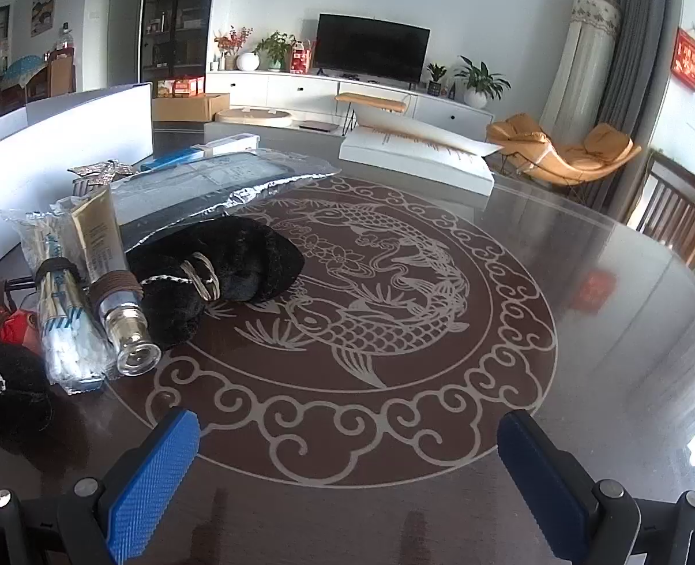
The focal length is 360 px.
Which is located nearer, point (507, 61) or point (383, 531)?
point (383, 531)

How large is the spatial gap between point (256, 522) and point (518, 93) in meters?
3.690

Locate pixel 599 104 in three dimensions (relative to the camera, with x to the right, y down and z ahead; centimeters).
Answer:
(227.5, -166.9, 232.2)

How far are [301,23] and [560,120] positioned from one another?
265.2cm

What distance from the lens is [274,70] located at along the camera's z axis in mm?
2982

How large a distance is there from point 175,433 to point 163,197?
0.579 feet

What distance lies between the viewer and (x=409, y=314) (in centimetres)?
22.2

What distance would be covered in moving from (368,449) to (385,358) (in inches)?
2.23

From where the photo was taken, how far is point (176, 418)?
0.090 meters

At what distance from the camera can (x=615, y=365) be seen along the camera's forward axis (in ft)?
0.692

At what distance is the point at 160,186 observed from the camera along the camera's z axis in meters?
0.223

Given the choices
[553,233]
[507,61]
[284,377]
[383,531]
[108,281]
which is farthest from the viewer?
[507,61]

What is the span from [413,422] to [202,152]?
293 millimetres

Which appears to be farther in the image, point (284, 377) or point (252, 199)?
point (252, 199)

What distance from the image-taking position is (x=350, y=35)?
279.8 centimetres

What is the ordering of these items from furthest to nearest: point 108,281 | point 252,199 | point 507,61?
point 507,61, point 252,199, point 108,281

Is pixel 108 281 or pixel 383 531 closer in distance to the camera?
pixel 383 531

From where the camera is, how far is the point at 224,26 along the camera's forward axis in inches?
117.29

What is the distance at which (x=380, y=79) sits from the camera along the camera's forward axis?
3013 mm

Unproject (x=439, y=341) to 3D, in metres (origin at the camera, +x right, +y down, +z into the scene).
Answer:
(0.055, 0.035, 0.206)

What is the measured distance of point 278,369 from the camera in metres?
0.173

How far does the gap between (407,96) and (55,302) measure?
3264 mm

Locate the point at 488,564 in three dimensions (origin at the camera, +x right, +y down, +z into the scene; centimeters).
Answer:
(5.9, 11.5, 10.3)
